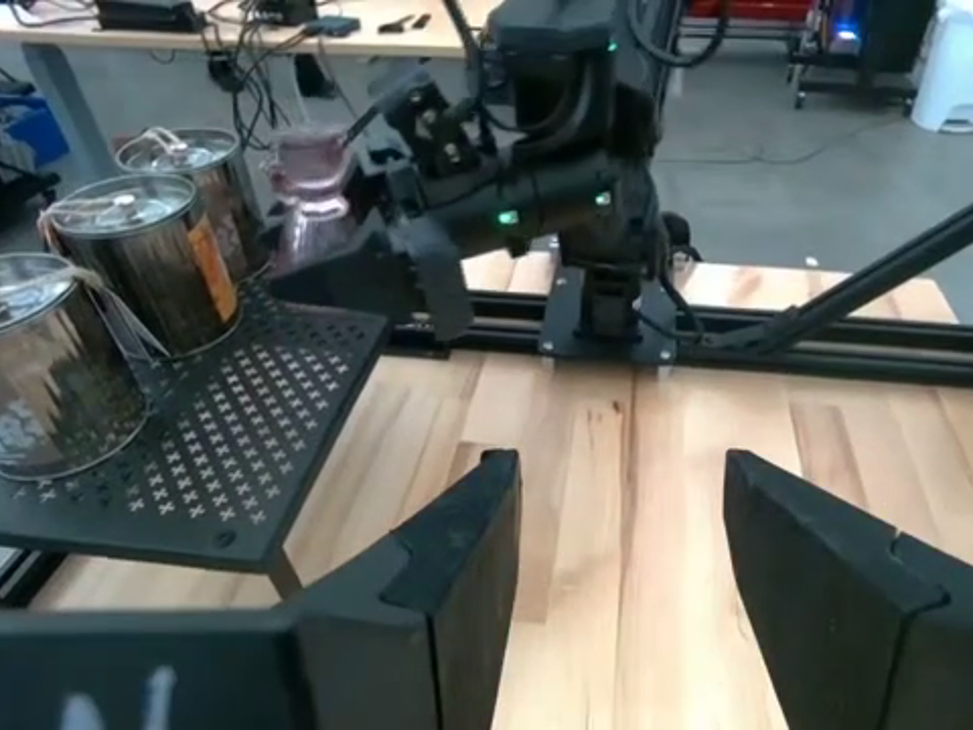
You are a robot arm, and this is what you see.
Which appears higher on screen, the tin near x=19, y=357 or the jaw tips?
The tin near x=19, y=357.
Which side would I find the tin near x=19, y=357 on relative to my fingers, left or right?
Left.
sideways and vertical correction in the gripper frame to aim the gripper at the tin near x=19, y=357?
Left by 263 mm, down by 41 mm.
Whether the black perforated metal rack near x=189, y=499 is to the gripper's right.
No.
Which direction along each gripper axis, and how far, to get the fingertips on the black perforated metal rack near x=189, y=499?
Left by 202 mm, down by 118 mm, forward by 190 mm.
